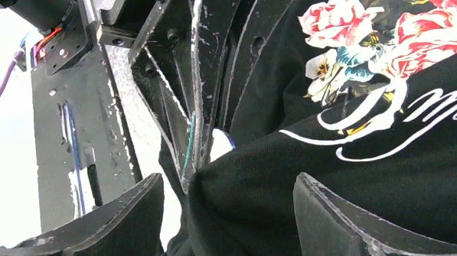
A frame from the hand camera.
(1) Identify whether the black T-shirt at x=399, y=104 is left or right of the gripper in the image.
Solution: Right
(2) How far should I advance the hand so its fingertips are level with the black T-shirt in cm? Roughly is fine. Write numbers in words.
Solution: Two centimetres
